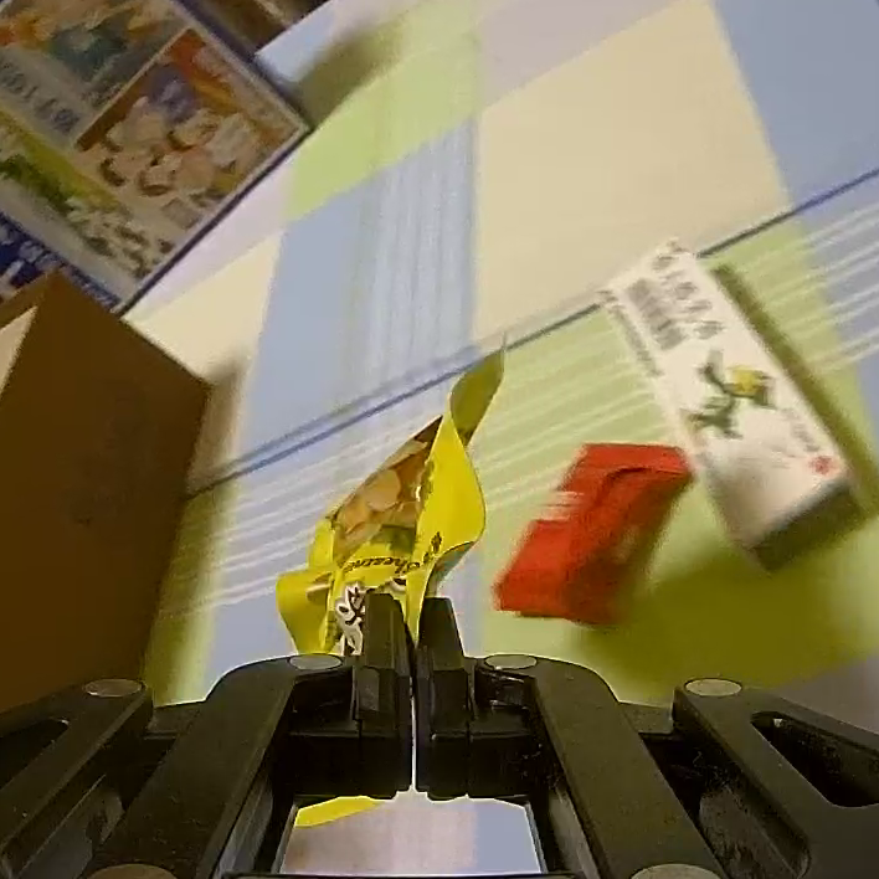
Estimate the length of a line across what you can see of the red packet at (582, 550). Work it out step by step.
Actual span ≈ 6.5 cm
Opposite edges: (548, 617), (637, 445)
Apparent span = √((637 − 548)² + (617 − 445)²) = 194 px
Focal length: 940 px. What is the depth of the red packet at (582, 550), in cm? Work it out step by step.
Depth = focal length × actual span / apparent span = 940 × 6.5 / 194 = 31.5 cm
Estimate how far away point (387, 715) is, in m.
0.098
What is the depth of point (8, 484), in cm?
40.3
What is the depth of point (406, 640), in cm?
11.6
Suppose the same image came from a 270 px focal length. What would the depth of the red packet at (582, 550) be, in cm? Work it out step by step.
Depth = focal length × actual span / apparent span = 270 × 6.5 / 194 = 9.0 cm
